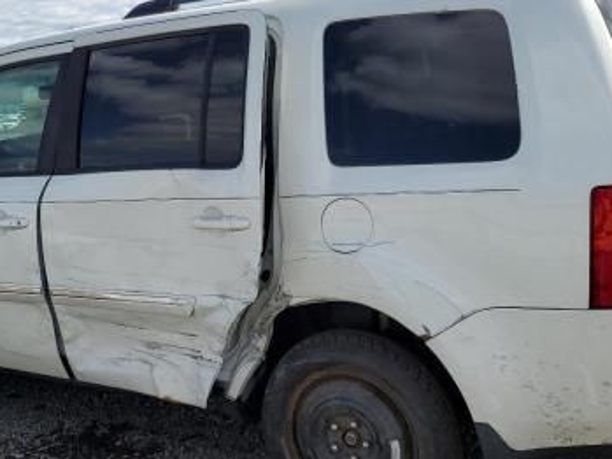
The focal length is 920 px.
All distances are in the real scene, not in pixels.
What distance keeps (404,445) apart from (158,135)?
5.18 ft

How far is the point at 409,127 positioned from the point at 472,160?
0.27 meters

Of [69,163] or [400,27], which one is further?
[69,163]

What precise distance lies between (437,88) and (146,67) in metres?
1.32

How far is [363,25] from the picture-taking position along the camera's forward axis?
11.1ft

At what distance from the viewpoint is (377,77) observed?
3341 mm

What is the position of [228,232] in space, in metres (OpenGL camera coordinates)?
(-0.29, -0.01, -3.48)

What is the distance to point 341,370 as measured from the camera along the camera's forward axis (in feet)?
11.1

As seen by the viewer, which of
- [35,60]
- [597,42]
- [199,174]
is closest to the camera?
[597,42]

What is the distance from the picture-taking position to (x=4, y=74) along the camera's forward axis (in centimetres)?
434

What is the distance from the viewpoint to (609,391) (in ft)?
9.82

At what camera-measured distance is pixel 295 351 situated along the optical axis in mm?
3515

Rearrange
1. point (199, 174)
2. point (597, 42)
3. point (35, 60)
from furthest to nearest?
point (35, 60)
point (199, 174)
point (597, 42)

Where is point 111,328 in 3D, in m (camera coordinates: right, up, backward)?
(-0.84, -0.43, -3.91)

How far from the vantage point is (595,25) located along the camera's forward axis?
3.03 m

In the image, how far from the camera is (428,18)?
3.26 m

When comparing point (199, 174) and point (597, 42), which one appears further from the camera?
point (199, 174)

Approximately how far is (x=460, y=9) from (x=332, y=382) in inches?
55.6

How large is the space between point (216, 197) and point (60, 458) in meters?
1.64

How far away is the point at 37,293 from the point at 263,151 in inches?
52.6

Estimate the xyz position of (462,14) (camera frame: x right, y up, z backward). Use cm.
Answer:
(53, 73, -319)

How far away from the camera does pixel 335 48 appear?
342 cm
